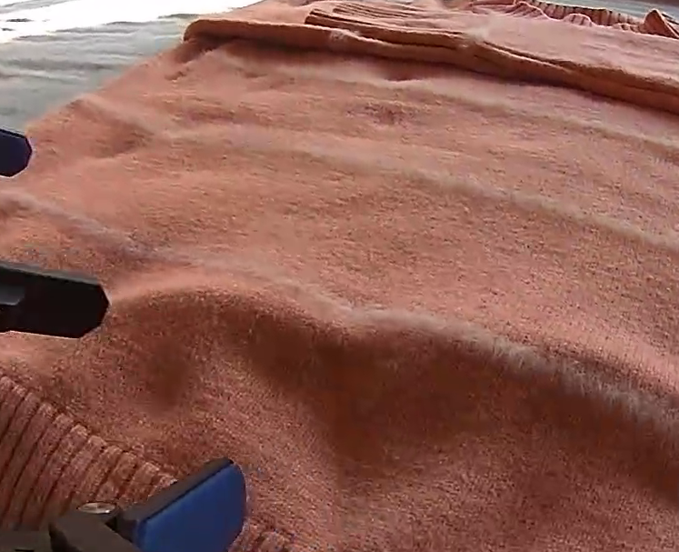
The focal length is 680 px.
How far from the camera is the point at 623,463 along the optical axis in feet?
0.538

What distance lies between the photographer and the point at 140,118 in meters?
0.361

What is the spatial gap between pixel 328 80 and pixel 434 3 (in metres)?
0.224

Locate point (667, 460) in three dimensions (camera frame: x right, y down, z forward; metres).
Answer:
(0.087, 0.050, 0.162)

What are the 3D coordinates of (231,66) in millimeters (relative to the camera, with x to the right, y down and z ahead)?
(-71, -131, 412)

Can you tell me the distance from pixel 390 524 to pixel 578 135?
8.81 inches

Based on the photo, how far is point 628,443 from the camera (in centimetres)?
16.7

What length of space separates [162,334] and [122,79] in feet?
0.846

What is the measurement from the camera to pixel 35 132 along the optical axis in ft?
1.152

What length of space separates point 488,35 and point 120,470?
1.090ft

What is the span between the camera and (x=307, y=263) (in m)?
0.234

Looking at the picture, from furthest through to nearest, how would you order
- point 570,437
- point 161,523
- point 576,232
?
point 576,232
point 570,437
point 161,523

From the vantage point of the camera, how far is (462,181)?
0.892ft

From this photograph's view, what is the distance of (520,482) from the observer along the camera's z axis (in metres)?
0.165

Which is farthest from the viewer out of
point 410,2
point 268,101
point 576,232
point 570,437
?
point 410,2

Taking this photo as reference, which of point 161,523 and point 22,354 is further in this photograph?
point 22,354

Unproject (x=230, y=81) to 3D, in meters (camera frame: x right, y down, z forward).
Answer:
(-0.069, -0.117, 0.397)

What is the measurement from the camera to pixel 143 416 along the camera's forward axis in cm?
18.9

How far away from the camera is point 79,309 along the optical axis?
18.0cm

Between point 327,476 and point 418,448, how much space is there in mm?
25

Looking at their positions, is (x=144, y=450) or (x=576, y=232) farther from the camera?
(x=576, y=232)

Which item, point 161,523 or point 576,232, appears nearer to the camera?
point 161,523

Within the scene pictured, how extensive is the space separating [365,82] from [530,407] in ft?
0.816
